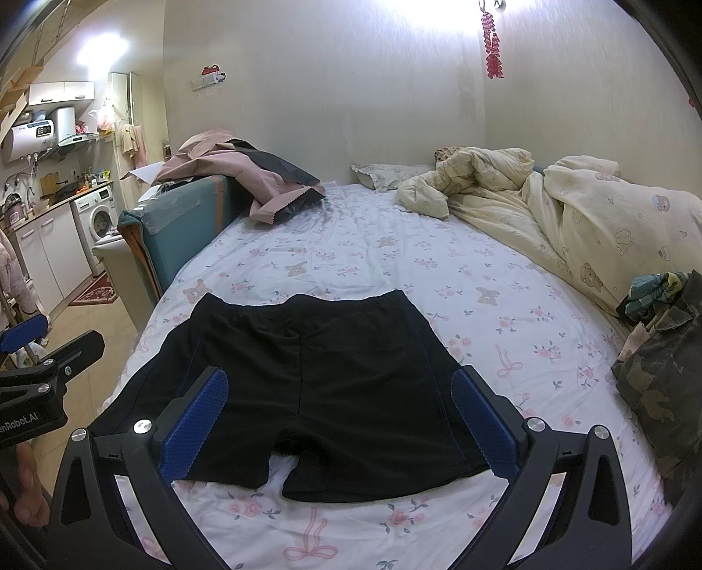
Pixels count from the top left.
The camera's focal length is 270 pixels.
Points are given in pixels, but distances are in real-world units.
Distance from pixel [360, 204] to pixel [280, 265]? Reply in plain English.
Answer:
approx 57.0 cm
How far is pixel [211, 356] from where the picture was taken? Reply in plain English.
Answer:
Roughly 36.1 cm.
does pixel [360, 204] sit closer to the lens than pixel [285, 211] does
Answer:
no
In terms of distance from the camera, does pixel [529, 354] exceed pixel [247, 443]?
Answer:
yes
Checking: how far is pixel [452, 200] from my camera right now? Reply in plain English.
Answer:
Maybe 92.3 cm.
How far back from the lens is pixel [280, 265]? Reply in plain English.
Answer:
Estimated at 61.1 cm.
